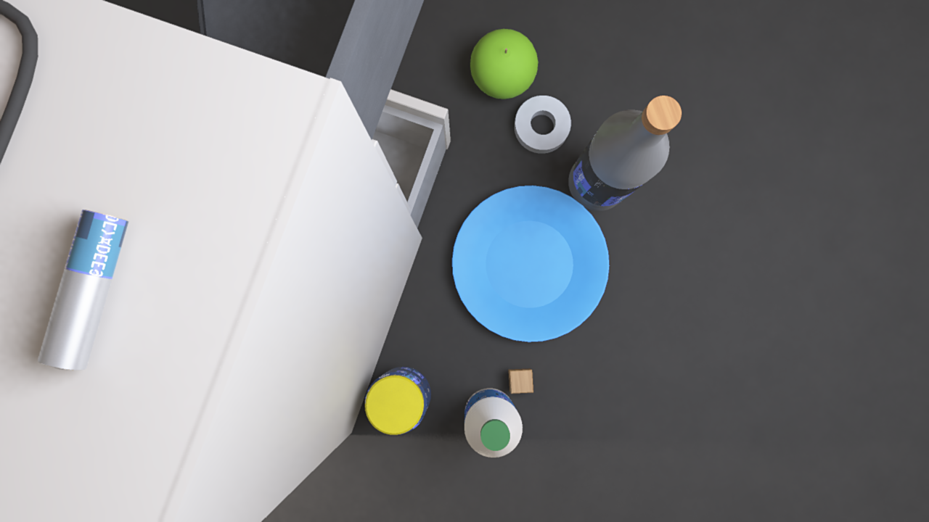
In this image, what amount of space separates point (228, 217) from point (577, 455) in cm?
67.0

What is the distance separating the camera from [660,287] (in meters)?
0.891

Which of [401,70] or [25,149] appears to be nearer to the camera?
[25,149]

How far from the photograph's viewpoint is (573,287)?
2.901 feet

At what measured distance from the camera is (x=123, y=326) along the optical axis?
0.302 m

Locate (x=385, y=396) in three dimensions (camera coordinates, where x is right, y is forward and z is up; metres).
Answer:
(-0.085, 0.762, -0.148)

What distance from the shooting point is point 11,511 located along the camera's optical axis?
0.970ft

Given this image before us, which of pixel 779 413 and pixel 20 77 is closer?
pixel 20 77

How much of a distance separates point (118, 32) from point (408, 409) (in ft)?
1.731

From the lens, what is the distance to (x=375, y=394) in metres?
0.762

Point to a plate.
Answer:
(530, 263)

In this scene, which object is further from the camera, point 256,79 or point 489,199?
point 489,199

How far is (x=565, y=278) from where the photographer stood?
2.915ft

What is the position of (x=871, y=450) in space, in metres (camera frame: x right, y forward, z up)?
(0.507, 0.874, -0.236)

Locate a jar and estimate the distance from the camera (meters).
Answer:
(398, 400), 0.761 meters

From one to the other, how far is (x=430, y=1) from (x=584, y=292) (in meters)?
0.431

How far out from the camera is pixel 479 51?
85.0 centimetres

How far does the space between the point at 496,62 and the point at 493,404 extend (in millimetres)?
401

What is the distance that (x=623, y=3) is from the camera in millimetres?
923
